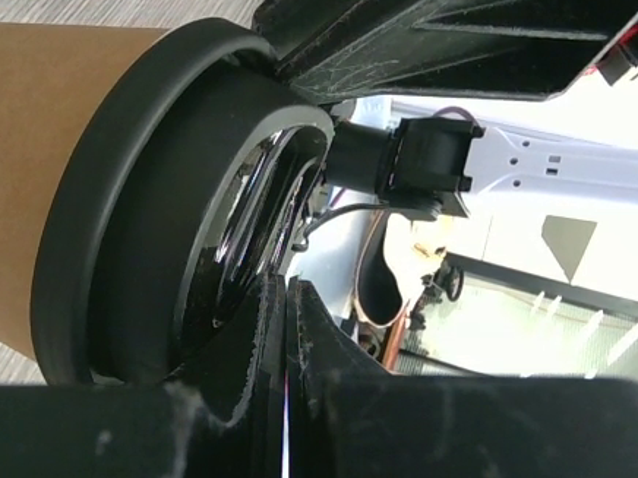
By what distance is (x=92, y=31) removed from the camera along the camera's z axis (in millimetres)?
114

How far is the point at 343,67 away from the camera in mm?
131

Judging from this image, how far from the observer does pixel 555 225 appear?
49.28 inches

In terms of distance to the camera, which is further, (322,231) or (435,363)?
(435,363)

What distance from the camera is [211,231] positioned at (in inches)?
4.00

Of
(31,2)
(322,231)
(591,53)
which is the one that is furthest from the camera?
(322,231)

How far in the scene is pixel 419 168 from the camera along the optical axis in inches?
19.42

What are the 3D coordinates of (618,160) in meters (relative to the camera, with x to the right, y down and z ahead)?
(0.223, -0.059, 0.434)

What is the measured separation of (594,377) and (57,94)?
9.5 centimetres

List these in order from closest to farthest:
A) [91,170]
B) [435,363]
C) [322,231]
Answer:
[91,170] → [322,231] → [435,363]

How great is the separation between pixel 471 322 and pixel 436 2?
4473 millimetres

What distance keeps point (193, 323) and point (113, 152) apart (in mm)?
35

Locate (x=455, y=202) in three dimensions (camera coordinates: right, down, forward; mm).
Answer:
(115, -31, 489)

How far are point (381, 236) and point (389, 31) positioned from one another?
0.85m

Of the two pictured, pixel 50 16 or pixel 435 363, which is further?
pixel 435 363

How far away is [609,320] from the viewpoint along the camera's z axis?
4309 millimetres

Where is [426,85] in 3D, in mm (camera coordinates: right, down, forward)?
(28, -40, 150)

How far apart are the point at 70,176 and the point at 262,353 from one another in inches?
1.66

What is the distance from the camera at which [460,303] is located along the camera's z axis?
443.3 cm

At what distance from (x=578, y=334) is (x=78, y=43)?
469.9cm

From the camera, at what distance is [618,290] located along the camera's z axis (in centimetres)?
435.4

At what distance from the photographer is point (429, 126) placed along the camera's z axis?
0.50 m

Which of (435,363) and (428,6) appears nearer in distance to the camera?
(428,6)
